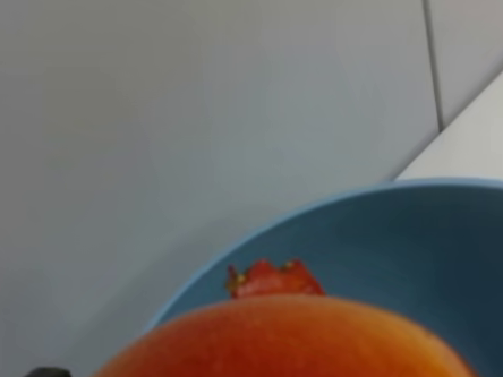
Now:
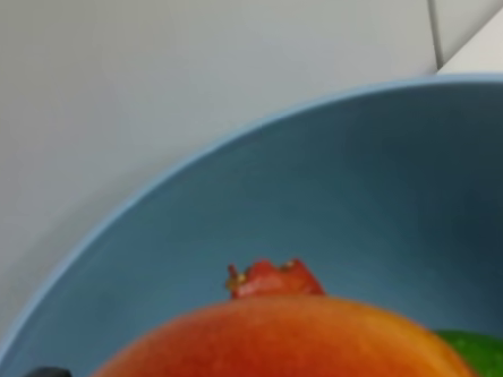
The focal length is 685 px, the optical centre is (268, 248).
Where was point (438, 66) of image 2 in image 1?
[440, 130]
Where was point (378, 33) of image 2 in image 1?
[390, 107]
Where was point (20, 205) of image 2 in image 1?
[101, 269]
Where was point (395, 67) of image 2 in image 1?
[403, 132]
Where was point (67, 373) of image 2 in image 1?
on the gripper
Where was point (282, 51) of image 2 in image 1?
[311, 130]
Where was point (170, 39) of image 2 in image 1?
[223, 131]
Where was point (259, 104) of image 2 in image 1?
[290, 173]
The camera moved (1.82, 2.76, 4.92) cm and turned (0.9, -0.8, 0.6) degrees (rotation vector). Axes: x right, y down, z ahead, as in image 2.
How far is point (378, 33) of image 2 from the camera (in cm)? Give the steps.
Same point in image 1: (390, 107)
Lens distortion: small
With the camera's turn undone = (390, 107) rotated by (-0.9, 0.8, -0.6) degrees = (398, 117)
Disparity in y = 117 - 33 = 84 px
Pixels from centre = 117 - 248 = -131 px
Depth = (focal length * move down - pixels from centre * move ahead) / disparity = (685 * 2.76 - (-131) * 4.92) / 84 = (1890.6 - (-644.52)) / 84 = 2535.12 / 84 = 30.2 cm
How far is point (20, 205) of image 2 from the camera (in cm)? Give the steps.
Same point in image 1: (101, 269)
Lens distortion: small
With the camera's turn undone = (101, 269) rotated by (-0.9, 0.8, -0.6) degrees = (111, 281)
Disparity in x = 111 - 20 = 91 px
Pixels from centre = 111 - 268 = -157 px
Depth = (focal length * move right - pixels from centre * move ahead) / disparity = (685 * 1.82 - (-157) * 4.92) / 91 = (1246.7 - (-772.44)) / 91 = 2019.14 / 91 = 22.2 cm
